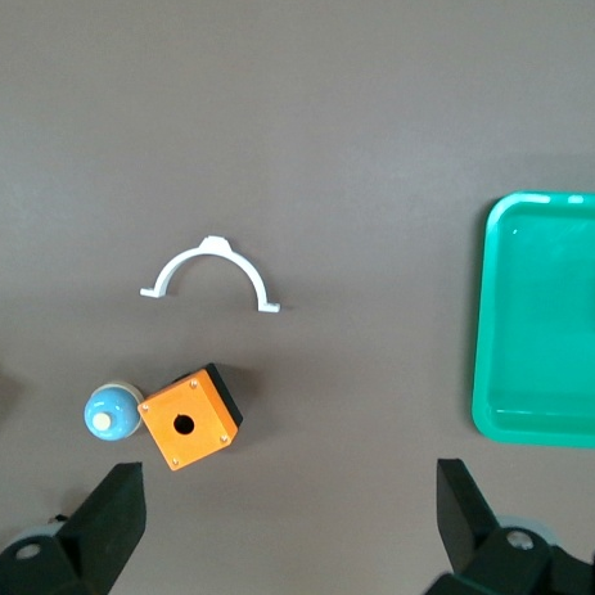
Q: Edge to edge, how wide is the orange box at x=193, y=418? (Unit: m) Answer in JSON.
A: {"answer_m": 0.087}
Q: How much distance lies between the white clip at x=215, y=244 and the orange box at x=193, y=418, point to point? (Unit: m) Answer in JSON.
A: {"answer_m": 0.182}
